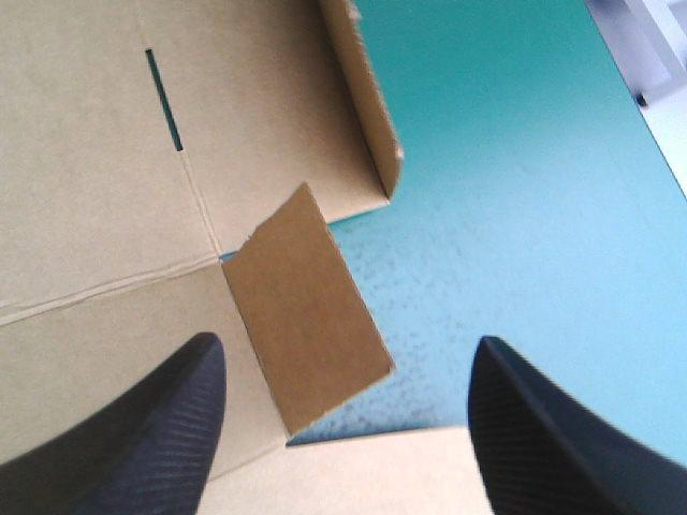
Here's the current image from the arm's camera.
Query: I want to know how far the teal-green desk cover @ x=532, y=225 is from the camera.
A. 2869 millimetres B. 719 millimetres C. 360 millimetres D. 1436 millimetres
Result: C. 360 millimetres
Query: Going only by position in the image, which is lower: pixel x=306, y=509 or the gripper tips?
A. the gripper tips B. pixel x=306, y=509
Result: B. pixel x=306, y=509
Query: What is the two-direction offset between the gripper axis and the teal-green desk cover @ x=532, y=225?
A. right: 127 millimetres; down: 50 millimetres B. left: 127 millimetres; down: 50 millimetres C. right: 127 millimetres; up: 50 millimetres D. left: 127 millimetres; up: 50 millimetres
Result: A. right: 127 millimetres; down: 50 millimetres
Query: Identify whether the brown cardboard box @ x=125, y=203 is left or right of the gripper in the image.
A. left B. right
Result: A. left
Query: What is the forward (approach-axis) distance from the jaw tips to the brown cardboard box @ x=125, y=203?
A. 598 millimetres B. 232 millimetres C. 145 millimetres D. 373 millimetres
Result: C. 145 millimetres
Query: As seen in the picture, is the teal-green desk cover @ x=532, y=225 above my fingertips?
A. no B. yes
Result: B. yes
